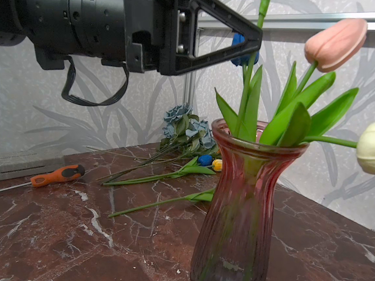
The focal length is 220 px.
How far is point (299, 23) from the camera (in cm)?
53.7
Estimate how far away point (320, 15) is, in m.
0.501
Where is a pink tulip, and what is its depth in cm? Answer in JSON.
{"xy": [335, 42], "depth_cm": 18.0}
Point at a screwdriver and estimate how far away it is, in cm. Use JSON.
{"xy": [56, 174], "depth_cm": 47.7}
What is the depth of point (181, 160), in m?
0.690
